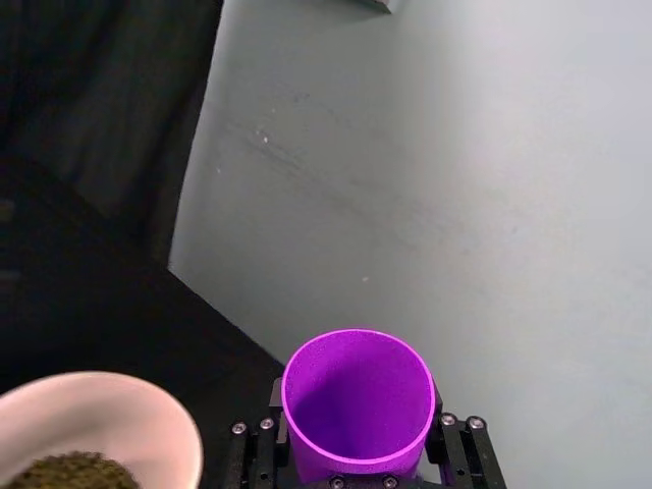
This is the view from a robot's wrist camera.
Of the surface at column 312, row 322 and the surface at column 115, row 256, the lower depth value goes to the surface at column 115, row 256.
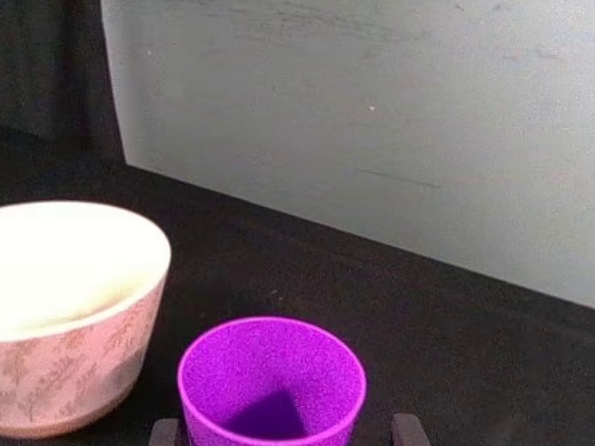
Of the surface at column 149, row 71 and the surface at column 473, row 331, the lower depth value goes to the surface at column 473, row 331.
